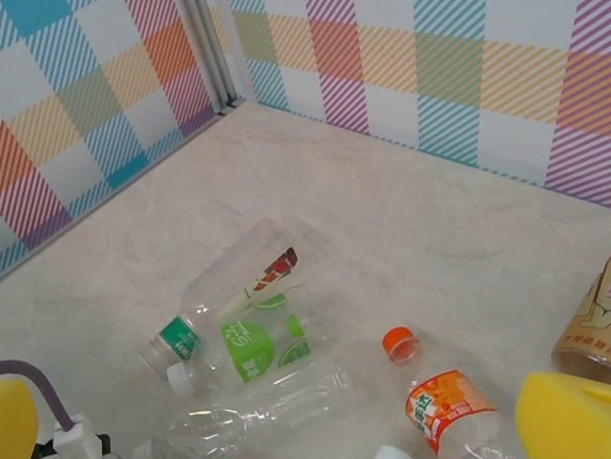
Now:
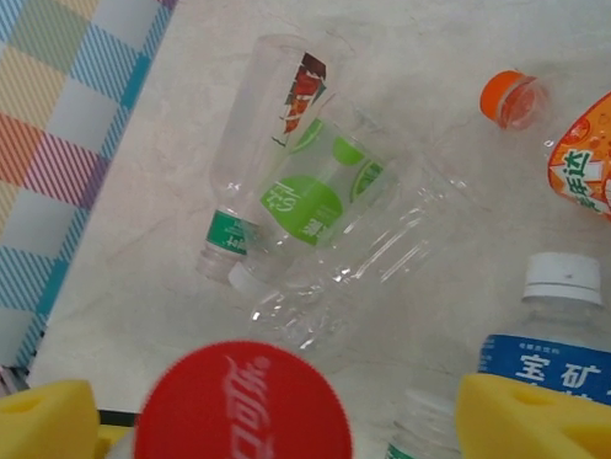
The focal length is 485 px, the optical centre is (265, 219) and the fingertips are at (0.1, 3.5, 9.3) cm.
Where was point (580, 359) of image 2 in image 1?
out of view
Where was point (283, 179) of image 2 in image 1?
[244, 322]
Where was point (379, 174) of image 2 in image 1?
[308, 351]
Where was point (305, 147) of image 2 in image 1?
[268, 309]
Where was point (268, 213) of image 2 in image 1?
[221, 340]
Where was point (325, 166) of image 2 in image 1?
[277, 329]
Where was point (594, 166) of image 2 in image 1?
[432, 407]
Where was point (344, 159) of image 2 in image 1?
[291, 330]
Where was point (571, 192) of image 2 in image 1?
[414, 417]
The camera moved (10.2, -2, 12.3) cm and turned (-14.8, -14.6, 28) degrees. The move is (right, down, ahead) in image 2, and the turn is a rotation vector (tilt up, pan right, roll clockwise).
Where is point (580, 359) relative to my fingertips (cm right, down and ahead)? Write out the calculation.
In image 1: out of view, so can't triangulate
Depth by eye ≈ 18.8 cm
Right of the camera ≈ 12.4 cm
Down from the camera ≈ 5.5 cm
Offset = (right, down, depth) - fingertips = (12.4, 5.5, 18.8) - (0.1, 3.5, 9.3) = (12.3, 2.0, 9.5) cm
Would closing now pinch that exact spot? no
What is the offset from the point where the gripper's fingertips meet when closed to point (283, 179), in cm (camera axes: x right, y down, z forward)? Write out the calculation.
In image 1: (244, 322)
Lens distortion: small
With the camera's turn undone = (244, 322) rotated by (14.8, 14.6, -28) degrees = (386, 168)
Shift in x = 386 - 283 = 103 px
Pixels from centre = 386 - 265 = 121 px
Depth = (focal length * move right - pixels from centre * move ahead) / shift = (485 * 10.2 - 121 * 12.3) / 103 = (4947 - 1488.3) / 103 = 3458.7 / 103 = 33.6 cm
Right of the camera = (x - centre x) * depth / focal length = (283 - 265) * 33.6 / 485 = 1.2 cm
Down from the camera = (y - centre y) * depth / focal length = (179 - 219) * 33.6 / 485 = -2.8 cm
Offset = (right, down, depth) - fingertips = (1.2, -2.8, 33.6) - (0.1, 3.5, 9.3) = (1.1, -6.3, 24.3) cm
Would closing now pinch that exact spot? no
